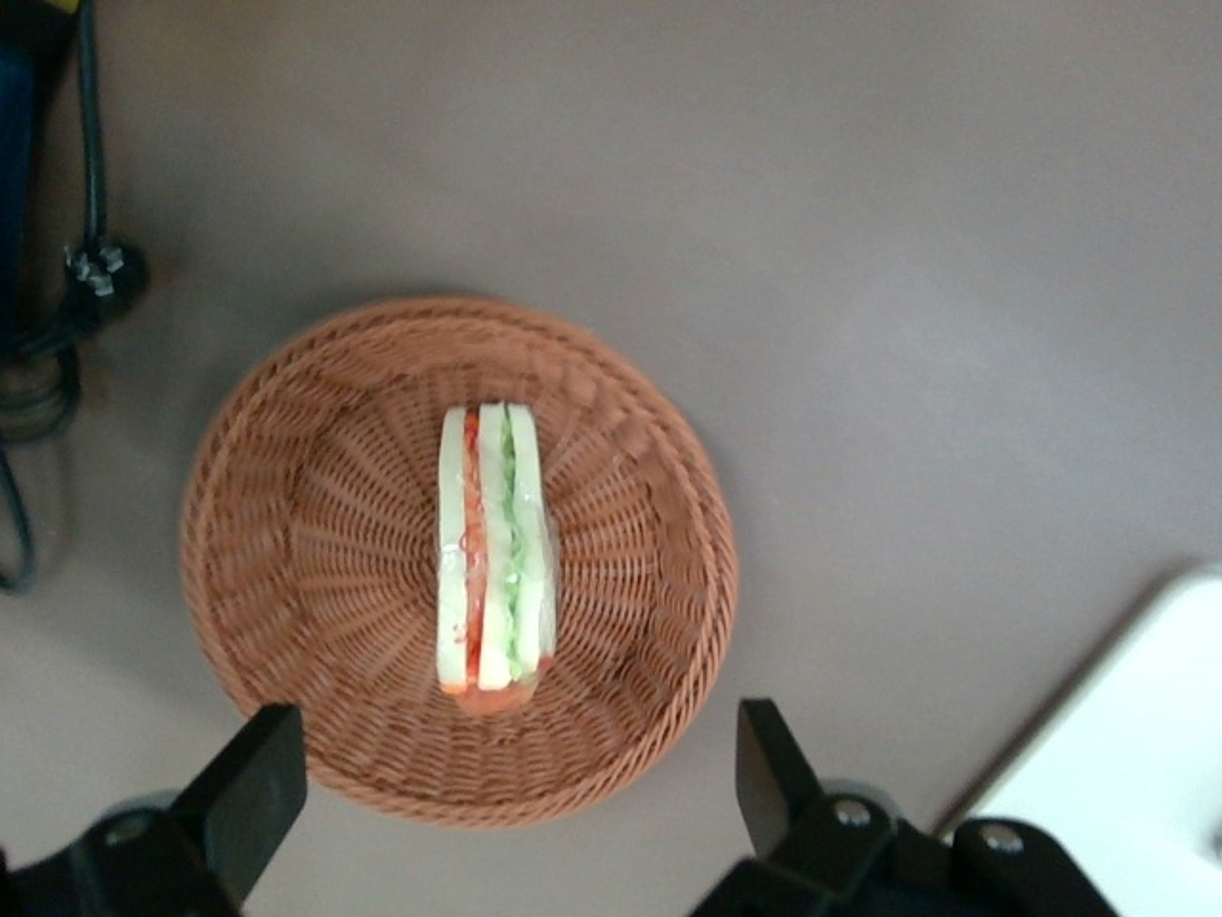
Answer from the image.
The real width of the basket near [308, 554] is roughly 29.1cm.
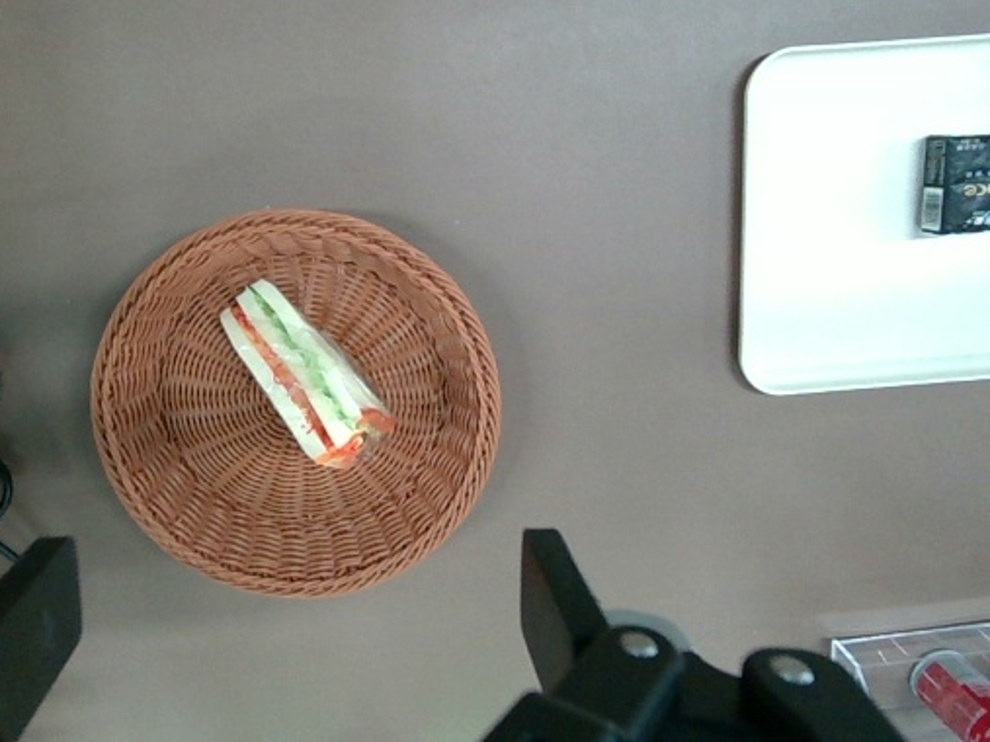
The real width of the sandwich near [309, 373] is roughly 5.6cm.
